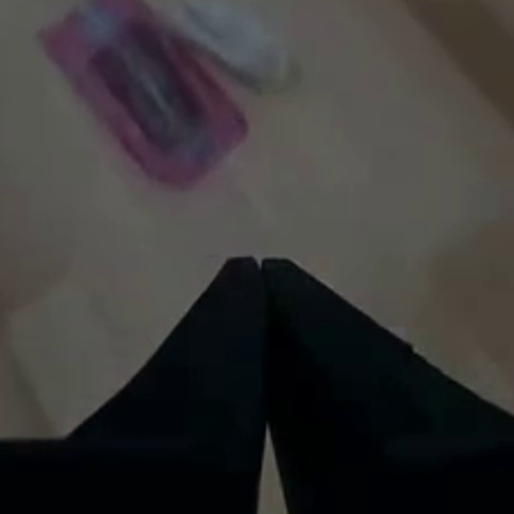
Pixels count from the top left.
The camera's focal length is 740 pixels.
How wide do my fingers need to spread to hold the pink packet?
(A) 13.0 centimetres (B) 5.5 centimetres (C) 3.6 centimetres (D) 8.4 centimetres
(B) 5.5 centimetres
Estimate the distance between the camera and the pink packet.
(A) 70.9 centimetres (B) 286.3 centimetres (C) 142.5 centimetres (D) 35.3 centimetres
(D) 35.3 centimetres
